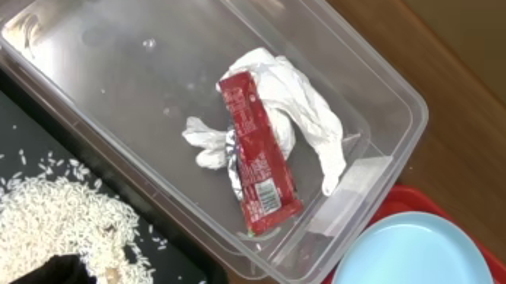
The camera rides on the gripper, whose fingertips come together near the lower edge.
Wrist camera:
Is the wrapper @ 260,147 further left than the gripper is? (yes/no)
Yes
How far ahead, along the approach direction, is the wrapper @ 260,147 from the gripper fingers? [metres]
Approx. 0.27 m
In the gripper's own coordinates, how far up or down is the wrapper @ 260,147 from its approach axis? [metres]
Down 0.13 m
